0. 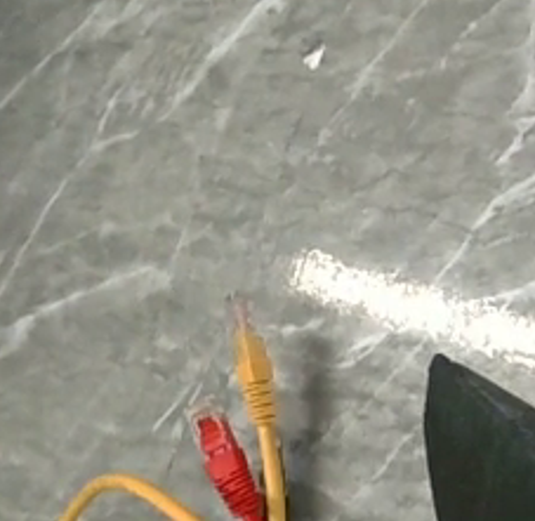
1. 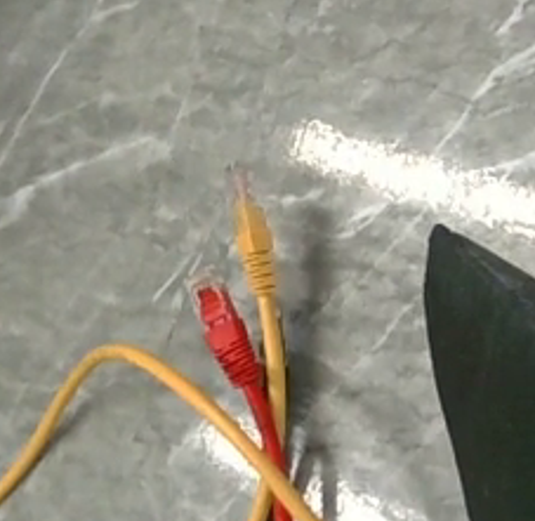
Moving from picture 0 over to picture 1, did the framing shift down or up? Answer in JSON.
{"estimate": "down"}
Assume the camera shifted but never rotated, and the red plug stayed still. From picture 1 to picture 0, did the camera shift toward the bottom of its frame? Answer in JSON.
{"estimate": "no"}
